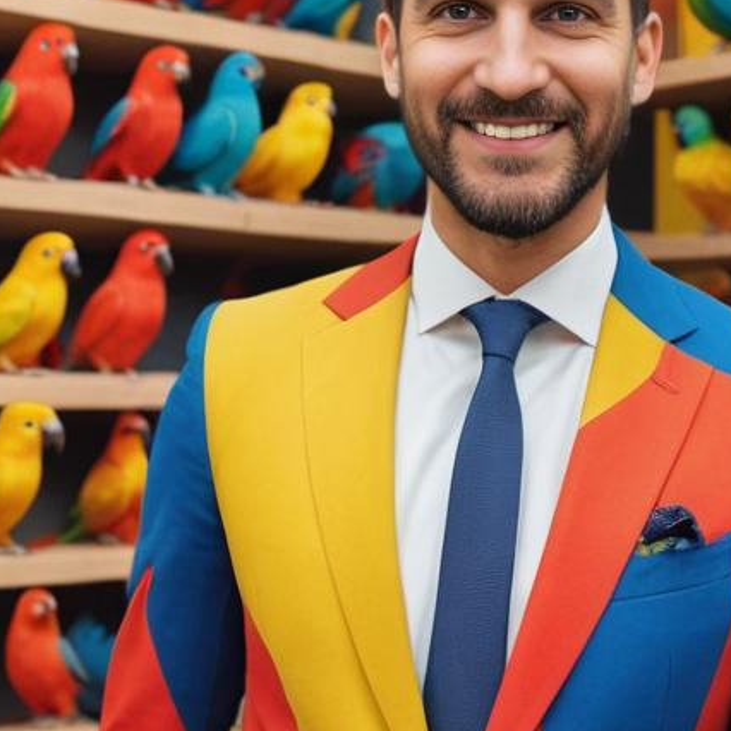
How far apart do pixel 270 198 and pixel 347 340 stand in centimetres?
154

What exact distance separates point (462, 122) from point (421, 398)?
0.21m

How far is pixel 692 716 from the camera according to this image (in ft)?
3.95

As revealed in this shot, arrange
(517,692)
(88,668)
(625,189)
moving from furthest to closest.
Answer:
1. (625,189)
2. (88,668)
3. (517,692)

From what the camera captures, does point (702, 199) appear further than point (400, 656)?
Yes

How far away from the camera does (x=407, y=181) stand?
2.96 m

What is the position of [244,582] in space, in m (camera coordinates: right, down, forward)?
(-0.09, 0.16, 1.30)

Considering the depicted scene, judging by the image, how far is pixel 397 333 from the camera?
52.9 inches

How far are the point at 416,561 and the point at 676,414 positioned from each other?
21 centimetres

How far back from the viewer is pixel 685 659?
1.20 meters

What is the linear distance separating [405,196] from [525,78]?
1.78m

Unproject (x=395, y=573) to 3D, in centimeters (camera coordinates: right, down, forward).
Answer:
(2, 14, 123)

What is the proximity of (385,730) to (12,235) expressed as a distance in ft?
5.51

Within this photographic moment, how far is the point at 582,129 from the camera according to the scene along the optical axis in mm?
1233

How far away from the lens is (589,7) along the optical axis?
4.07ft

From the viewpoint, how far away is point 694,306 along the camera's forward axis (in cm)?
134

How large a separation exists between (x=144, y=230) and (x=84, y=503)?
41cm

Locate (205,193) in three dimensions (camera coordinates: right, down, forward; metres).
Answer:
(-0.24, -0.26, 2.76)

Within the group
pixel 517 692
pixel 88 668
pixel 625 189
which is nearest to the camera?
pixel 517 692

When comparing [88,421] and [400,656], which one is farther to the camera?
[88,421]

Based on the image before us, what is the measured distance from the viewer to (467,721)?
1.20m

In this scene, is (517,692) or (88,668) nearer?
(517,692)

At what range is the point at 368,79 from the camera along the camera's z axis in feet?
9.77
